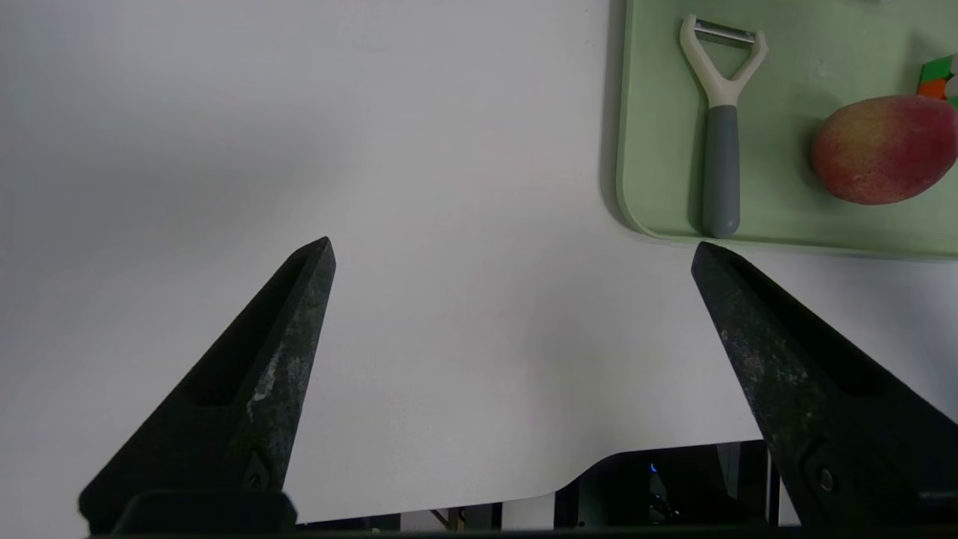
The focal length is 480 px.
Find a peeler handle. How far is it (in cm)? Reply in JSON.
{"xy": [720, 182], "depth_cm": 30.7}
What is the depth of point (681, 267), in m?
0.324
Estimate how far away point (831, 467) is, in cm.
7.7
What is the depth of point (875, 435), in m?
0.070
